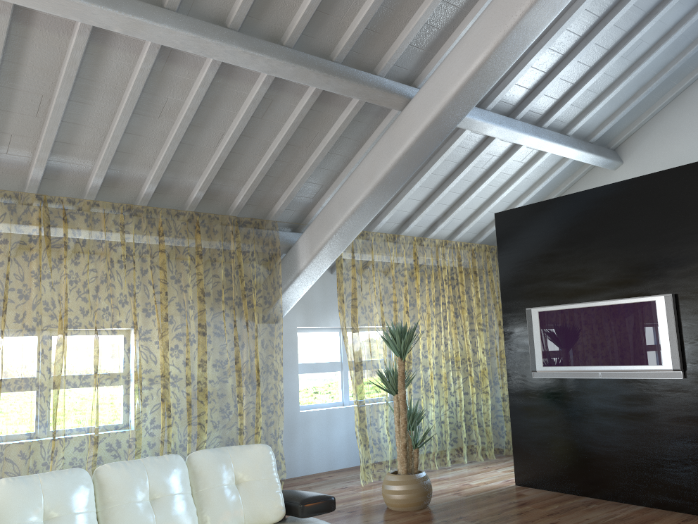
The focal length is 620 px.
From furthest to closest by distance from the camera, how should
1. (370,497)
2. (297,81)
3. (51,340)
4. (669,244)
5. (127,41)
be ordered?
(51,340), (370,497), (669,244), (297,81), (127,41)

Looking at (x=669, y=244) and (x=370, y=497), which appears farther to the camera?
(x=370, y=497)

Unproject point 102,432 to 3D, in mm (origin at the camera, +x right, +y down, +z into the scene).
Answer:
(-3791, 2623, 9598)

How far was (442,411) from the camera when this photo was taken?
12.8 metres

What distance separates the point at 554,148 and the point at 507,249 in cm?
114

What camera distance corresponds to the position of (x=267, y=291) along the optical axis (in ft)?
37.7

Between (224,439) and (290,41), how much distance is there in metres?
7.81

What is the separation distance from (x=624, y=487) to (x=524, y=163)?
3.39 meters

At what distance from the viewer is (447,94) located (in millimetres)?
4599

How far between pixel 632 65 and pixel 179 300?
7658 millimetres

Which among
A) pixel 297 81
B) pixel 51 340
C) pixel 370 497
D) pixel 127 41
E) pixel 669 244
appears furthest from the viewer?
pixel 51 340

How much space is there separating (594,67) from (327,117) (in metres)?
2.57

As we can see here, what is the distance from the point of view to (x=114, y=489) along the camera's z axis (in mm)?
2967

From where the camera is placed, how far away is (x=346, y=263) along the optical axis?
41.9 feet

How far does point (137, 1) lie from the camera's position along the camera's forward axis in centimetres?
371

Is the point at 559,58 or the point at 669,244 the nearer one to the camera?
the point at 669,244

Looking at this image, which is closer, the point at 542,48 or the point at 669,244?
the point at 669,244

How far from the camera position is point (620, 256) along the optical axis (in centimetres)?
514

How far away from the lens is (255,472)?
339 cm

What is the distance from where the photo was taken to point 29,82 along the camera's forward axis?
13.2ft

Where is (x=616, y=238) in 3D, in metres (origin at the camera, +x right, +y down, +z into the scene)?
(2.22, -0.20, 5.19)

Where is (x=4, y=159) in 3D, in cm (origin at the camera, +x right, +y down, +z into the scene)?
(-248, -74, 450)

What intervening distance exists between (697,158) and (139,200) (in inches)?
213
